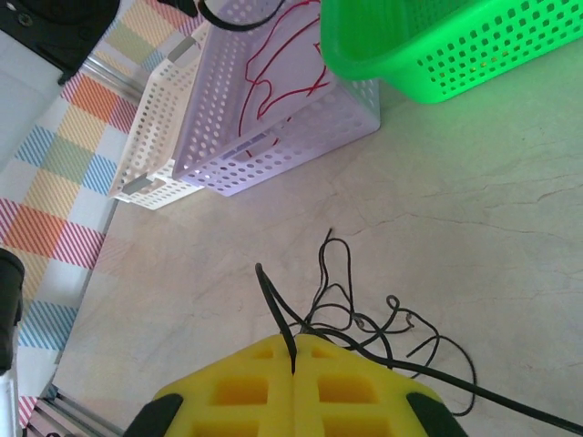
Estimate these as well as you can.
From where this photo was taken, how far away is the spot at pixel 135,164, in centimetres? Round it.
around 64 centimetres

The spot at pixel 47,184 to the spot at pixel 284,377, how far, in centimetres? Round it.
around 87 centimetres

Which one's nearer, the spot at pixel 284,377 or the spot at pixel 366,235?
the spot at pixel 284,377

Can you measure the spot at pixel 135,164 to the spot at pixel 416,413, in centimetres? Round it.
around 67 centimetres

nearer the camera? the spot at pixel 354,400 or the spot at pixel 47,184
the spot at pixel 354,400

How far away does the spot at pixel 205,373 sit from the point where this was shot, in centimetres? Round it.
around 7 centimetres

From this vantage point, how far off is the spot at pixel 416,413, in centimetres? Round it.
around 6 centimetres

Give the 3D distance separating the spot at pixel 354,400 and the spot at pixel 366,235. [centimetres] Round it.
around 25 centimetres

